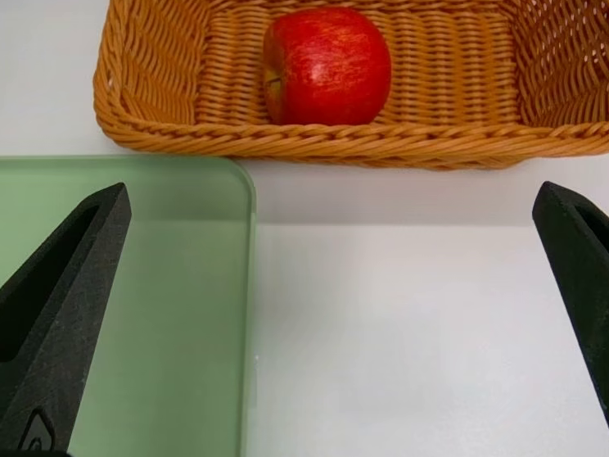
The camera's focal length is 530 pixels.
Measured in 3D, the distance from the point at (395, 205) to the red apple at (327, 65) is 0.109 m.
The straight-line distance between the white table at (410, 351) and the orange basket at (149, 63) is 0.239 m.
In camera coordinates, the orange basket at (149, 63) has a depth of 0.327 m.
Looking through the camera, the red apple at (327, 65) is about 0.291 m away.
